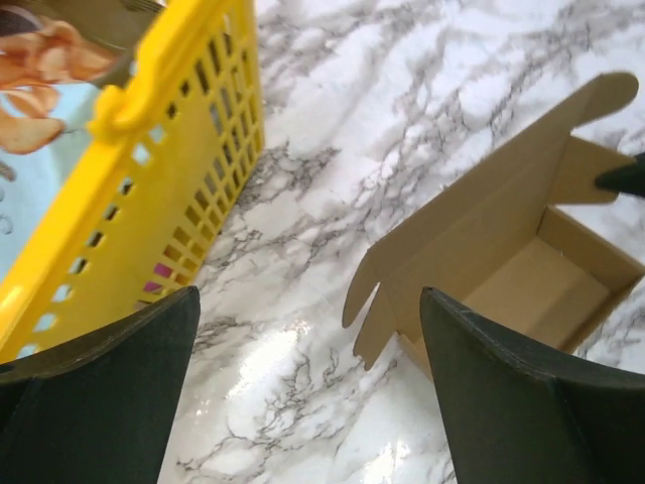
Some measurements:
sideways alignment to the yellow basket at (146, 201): left: 0.098 meters
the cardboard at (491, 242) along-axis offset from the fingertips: 0.125 meters
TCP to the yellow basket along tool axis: 0.087 meters
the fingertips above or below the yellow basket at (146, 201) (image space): below
